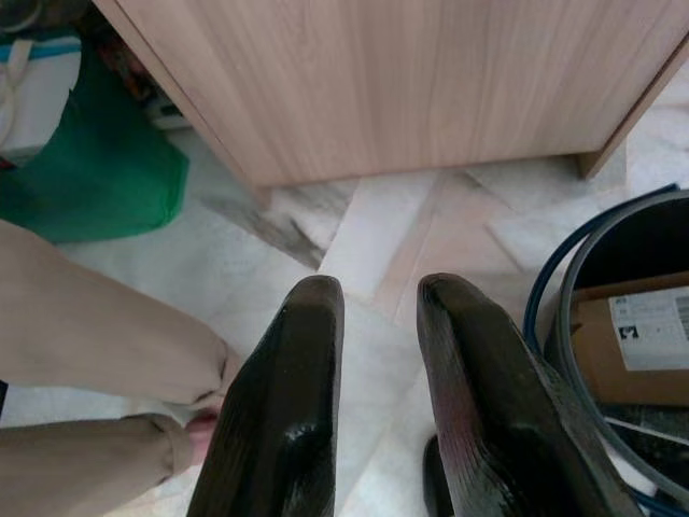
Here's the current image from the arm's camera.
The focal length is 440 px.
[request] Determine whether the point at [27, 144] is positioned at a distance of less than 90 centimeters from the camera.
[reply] Yes.
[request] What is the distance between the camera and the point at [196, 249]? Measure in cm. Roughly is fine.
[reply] 82 centimeters.
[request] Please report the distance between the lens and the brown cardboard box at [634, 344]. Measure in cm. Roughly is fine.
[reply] 52 centimeters.
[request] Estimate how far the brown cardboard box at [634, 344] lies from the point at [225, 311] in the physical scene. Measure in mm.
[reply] 611 millimeters.
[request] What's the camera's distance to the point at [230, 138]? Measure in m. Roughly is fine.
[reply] 0.58 meters.
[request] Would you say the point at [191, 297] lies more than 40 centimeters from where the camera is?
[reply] Yes.
